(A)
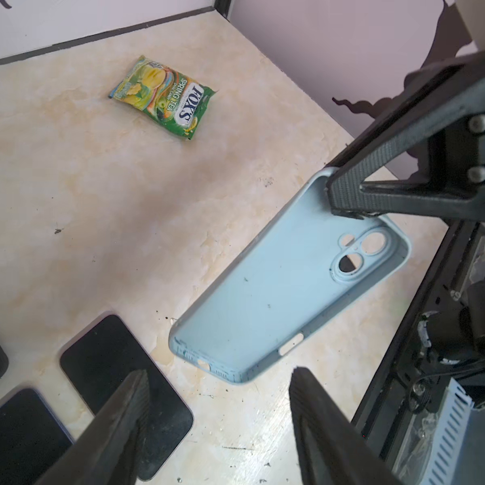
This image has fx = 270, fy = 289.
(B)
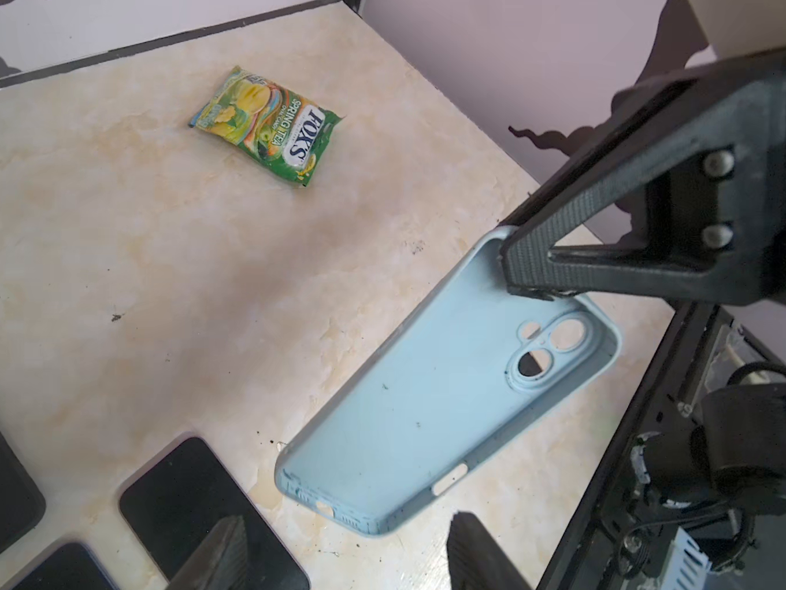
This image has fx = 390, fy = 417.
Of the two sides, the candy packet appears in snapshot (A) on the left.
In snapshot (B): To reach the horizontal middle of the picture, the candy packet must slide right.
